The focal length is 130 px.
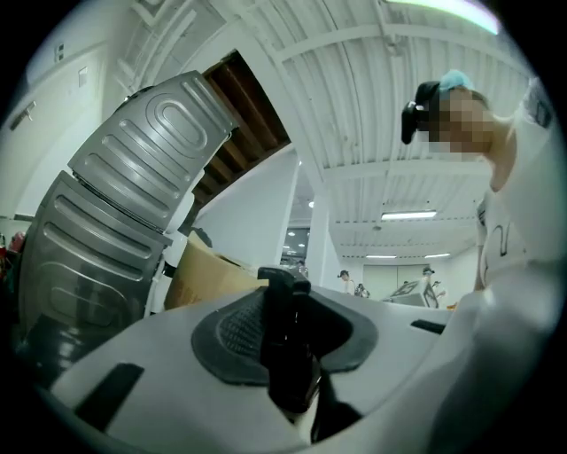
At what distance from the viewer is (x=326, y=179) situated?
6.738ft

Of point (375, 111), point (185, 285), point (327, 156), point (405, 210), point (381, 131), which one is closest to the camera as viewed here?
point (185, 285)

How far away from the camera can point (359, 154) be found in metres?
1.668

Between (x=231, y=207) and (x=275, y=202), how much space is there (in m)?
0.708

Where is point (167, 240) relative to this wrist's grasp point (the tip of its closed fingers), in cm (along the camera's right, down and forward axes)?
(-47.8, 2.8, 34.4)

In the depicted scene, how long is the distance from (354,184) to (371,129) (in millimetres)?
1067

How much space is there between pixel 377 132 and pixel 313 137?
2.823ft

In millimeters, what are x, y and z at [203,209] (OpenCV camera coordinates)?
(-1347, -201, 2123)

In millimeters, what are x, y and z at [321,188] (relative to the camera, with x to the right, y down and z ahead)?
(670, -548, 2132)

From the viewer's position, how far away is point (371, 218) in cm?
294.8

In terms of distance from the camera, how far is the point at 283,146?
1.642 meters

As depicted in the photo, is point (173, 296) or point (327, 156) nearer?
point (173, 296)

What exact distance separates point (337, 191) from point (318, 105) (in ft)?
5.328

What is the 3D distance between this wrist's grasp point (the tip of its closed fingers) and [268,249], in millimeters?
1073

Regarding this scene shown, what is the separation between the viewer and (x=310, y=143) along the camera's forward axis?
147.0 cm

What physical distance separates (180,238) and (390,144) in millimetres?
2665

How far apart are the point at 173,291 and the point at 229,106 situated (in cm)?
175.7

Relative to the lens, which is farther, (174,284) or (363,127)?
(363,127)

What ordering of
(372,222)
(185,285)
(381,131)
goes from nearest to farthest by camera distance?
(185,285)
(381,131)
(372,222)

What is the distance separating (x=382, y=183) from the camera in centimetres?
197.9

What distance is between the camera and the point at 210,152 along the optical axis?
629mm

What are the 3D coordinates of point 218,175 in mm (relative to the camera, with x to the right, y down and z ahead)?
(-863, -639, 1692)

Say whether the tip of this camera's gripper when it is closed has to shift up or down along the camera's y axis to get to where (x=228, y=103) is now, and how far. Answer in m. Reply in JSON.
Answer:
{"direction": "up", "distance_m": 1.350}

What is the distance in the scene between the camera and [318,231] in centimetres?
193.1

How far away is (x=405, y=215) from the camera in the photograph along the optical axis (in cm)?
194.0

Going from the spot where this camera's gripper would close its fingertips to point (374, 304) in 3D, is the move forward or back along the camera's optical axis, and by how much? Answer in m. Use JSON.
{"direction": "back", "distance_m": 0.049}

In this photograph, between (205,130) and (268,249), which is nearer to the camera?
(205,130)
